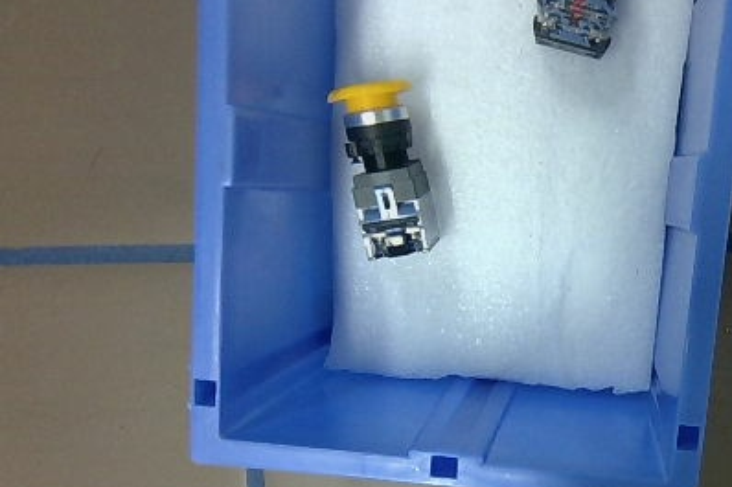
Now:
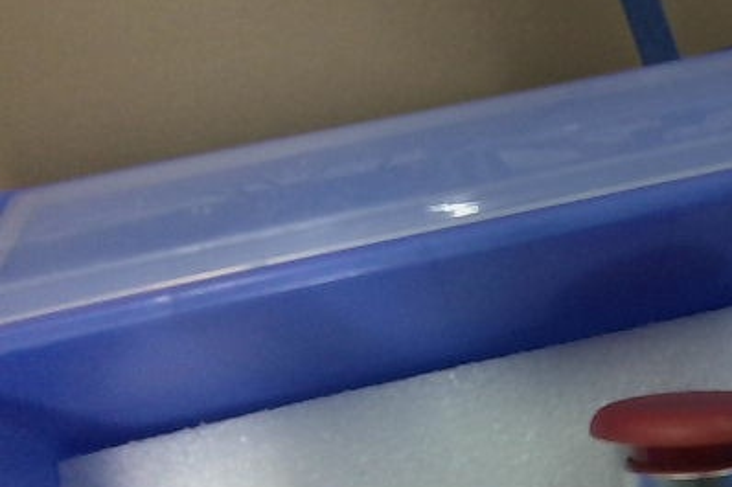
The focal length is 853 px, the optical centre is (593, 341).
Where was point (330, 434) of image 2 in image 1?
out of view
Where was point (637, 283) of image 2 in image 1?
out of view
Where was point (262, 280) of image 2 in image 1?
out of view
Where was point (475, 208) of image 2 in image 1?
out of view
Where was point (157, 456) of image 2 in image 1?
out of view
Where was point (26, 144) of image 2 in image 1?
out of view
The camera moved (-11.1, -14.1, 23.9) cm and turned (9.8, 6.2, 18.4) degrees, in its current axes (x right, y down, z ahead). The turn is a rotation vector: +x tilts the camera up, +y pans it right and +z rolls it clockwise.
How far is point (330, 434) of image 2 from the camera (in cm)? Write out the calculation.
In image 1: out of view, so can't triangulate
Depth: about 17.9 cm
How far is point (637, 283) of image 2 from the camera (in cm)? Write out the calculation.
In image 1: out of view, so can't triangulate
Depth: about 17.3 cm
